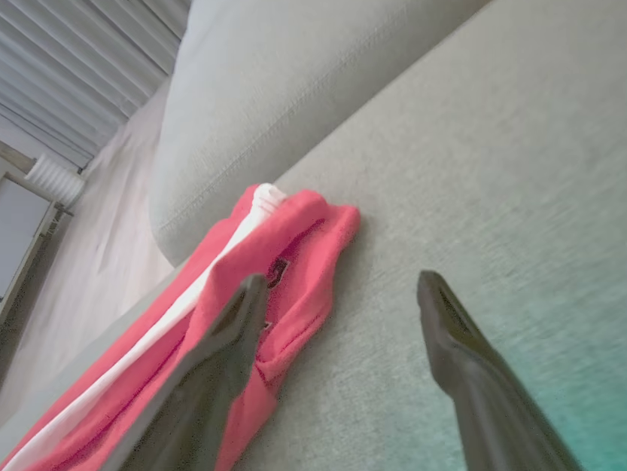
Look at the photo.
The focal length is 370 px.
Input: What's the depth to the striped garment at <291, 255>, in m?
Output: 0.189m
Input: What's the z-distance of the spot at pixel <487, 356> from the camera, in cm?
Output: 7.4cm
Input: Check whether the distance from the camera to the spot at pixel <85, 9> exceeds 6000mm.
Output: no
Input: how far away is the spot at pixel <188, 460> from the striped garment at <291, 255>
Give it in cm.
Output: 12.9cm
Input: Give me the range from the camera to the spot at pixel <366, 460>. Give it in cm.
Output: 12.1cm
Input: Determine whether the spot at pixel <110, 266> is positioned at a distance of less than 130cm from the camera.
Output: no
